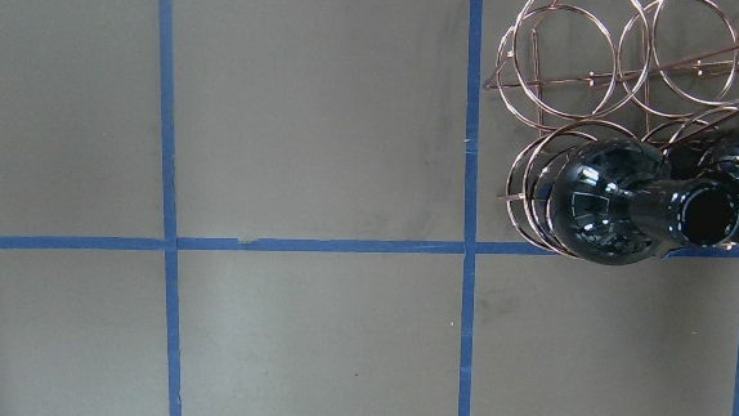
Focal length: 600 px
The real-world width of the bottle near (x=616, y=206) is close to 0.064 m.
